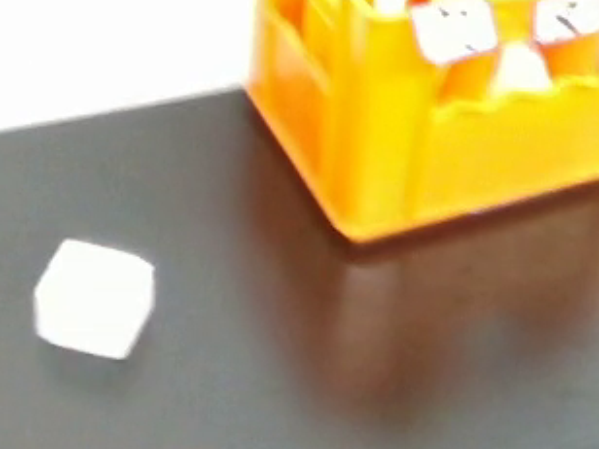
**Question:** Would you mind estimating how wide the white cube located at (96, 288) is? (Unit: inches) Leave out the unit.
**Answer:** 1.9

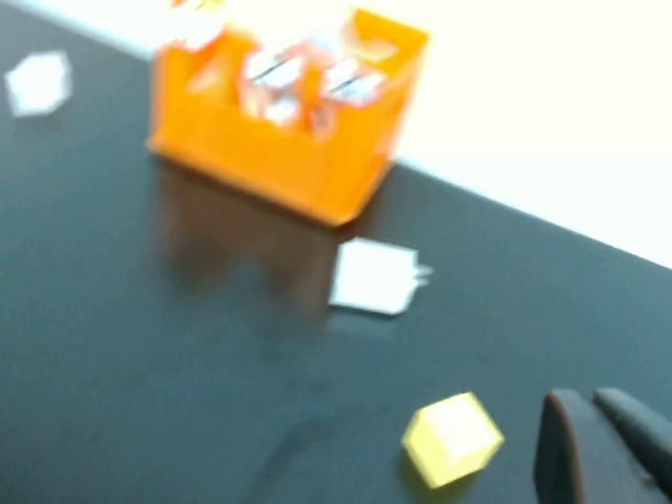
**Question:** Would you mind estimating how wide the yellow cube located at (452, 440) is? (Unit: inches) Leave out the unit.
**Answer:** 2.1

